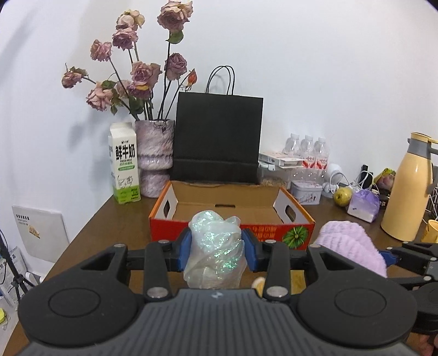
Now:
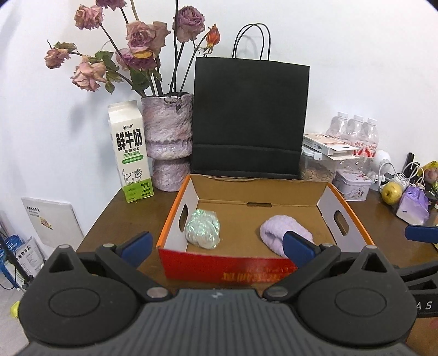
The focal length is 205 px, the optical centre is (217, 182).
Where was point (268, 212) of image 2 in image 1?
[232, 212]
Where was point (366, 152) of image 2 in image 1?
[318, 165]
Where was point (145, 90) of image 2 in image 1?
[138, 115]
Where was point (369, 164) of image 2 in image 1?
[321, 176]
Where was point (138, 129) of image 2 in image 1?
[132, 144]
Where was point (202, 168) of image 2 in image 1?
[180, 178]
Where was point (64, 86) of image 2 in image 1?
[67, 106]
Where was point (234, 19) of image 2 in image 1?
[209, 61]
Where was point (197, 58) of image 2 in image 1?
[180, 93]
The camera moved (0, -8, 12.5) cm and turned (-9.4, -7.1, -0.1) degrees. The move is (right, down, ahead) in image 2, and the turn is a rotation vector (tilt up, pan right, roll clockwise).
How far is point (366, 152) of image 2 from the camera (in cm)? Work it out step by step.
In image 1: (318, 165)
Lens distortion: too large to triangulate
Estimated depth ≈ 50.6 cm
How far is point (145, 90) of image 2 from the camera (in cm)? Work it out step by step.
In image 1: (138, 115)
Lens distortion: too large to triangulate
Estimated depth ≈ 41.3 cm
